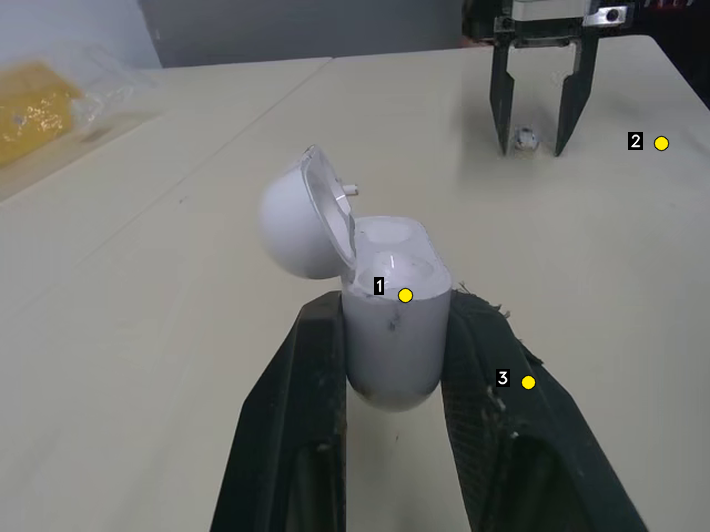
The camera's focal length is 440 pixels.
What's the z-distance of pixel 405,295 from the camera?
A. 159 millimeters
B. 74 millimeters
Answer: B. 74 millimeters
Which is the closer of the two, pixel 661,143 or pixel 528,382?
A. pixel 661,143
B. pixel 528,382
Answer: B. pixel 528,382
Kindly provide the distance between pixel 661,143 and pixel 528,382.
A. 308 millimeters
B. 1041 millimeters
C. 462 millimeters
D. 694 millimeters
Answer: A. 308 millimeters
